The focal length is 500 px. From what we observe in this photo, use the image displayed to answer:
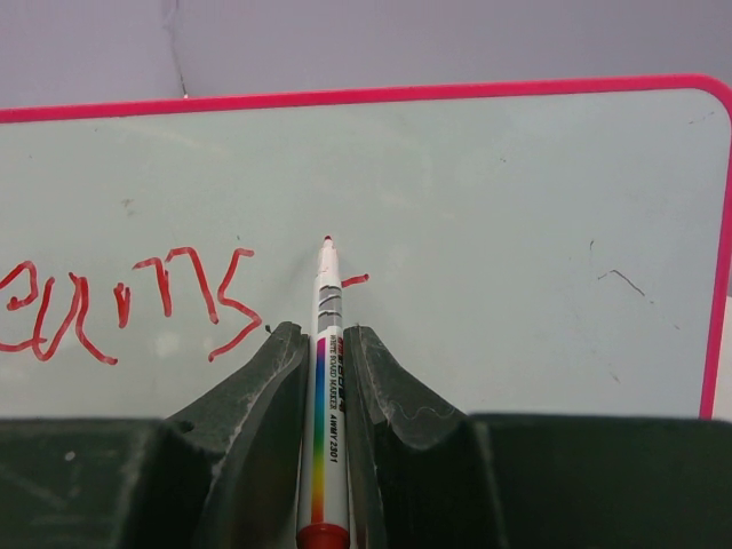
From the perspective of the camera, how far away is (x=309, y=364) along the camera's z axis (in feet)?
0.438

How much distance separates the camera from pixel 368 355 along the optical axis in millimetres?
111

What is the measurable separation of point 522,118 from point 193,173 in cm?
14.4

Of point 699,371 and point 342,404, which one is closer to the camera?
point 342,404

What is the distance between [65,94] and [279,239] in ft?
1.652

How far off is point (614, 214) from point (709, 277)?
0.048m

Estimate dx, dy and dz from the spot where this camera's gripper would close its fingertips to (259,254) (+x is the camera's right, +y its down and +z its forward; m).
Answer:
(-0.036, -0.027, 0.076)

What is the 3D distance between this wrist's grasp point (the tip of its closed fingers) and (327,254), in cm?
4.9

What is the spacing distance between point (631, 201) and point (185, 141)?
0.196 m

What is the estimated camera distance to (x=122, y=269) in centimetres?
21.8

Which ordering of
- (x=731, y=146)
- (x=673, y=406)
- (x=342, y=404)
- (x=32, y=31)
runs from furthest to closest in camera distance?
(x=32, y=31) → (x=673, y=406) → (x=731, y=146) → (x=342, y=404)

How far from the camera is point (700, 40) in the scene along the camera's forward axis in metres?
0.371

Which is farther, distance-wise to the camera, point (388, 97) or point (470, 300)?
point (470, 300)

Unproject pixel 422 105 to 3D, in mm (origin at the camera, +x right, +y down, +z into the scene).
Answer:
(24, -72, 213)

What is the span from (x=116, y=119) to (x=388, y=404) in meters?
0.186

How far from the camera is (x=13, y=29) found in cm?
48.5

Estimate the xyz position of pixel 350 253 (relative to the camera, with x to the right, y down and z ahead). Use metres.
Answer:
(-0.007, -0.010, 0.229)

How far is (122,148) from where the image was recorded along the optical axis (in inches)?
8.21

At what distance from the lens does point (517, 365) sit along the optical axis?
236 mm

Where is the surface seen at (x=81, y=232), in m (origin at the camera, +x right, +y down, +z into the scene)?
(-0.128, -0.019, 0.214)

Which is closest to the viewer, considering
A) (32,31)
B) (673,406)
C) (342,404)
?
(342,404)

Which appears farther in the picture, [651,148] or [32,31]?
[32,31]

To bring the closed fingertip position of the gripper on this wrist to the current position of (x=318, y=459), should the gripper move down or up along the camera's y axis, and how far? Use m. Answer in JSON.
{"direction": "down", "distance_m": 0.022}

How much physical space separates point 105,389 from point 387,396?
0.619 ft

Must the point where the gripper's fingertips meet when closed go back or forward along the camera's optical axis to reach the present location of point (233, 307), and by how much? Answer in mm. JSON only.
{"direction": "forward", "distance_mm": 78}

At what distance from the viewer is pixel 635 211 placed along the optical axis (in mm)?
224

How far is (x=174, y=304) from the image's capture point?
22.4 cm
